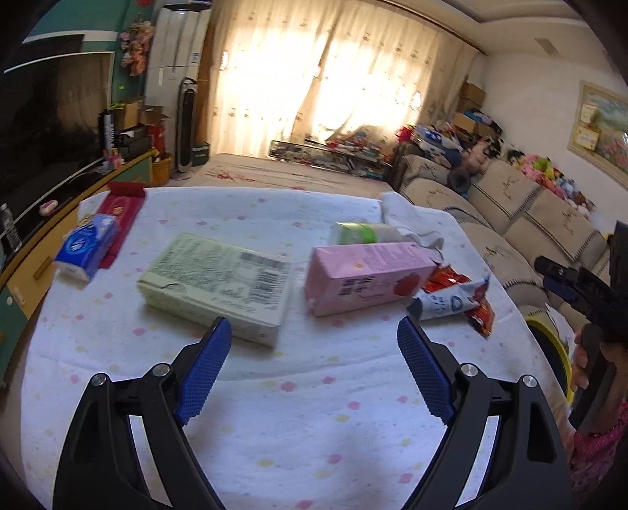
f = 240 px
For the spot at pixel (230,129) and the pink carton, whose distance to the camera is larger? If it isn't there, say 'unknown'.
spot at pixel (230,129)
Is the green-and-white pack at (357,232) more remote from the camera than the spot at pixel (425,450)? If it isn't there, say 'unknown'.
yep
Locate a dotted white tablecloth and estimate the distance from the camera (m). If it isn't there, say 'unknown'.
(314,392), 0.147 meters
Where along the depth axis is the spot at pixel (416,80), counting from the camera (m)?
1.997
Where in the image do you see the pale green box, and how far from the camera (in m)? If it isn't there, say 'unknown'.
(216,283), 0.166 meters
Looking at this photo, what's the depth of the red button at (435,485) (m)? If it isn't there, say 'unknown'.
unknown
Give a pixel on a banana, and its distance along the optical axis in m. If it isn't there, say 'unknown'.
unknown
